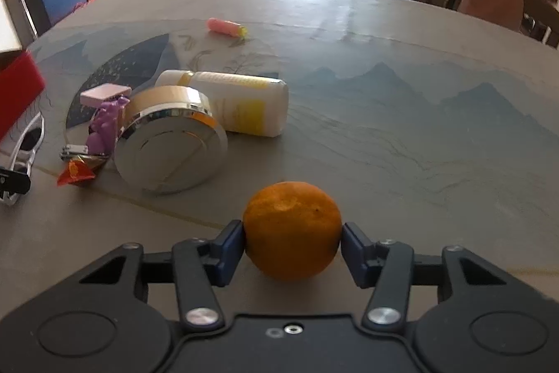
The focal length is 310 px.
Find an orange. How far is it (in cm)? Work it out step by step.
Location: (292, 223)
Opposite edges: (245, 235), (341, 225)
Apparent span = √((341 - 245)² + (235 - 225)²) = 97 px
Real span ≈ 4.1 cm
Distance = focal length × real span / apparent span = 310 × 4.1 / 97 = 13.1 cm
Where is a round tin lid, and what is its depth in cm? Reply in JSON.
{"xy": [170, 145], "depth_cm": 19.3}
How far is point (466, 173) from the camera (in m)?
0.23
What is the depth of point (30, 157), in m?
0.24
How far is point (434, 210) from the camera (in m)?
0.21
